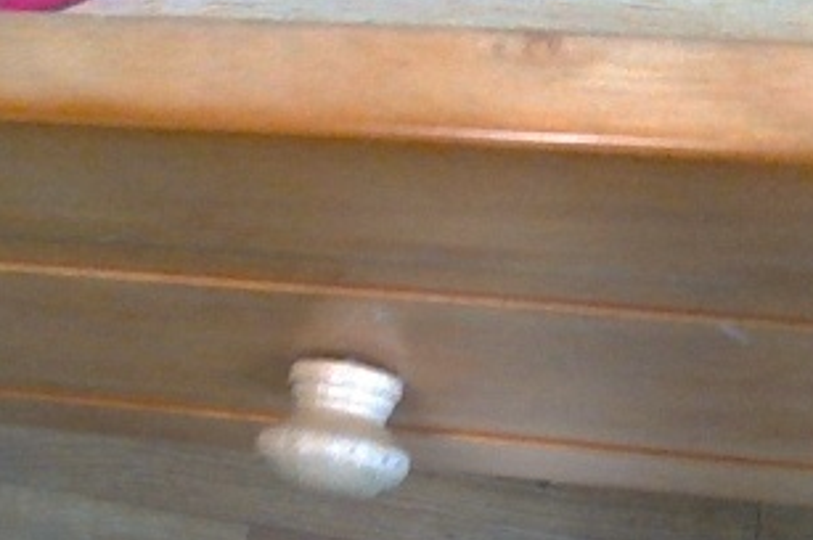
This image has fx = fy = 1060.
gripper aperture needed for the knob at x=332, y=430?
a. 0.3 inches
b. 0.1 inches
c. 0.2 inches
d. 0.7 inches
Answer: d
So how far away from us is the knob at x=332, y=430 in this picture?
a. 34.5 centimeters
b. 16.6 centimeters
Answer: b
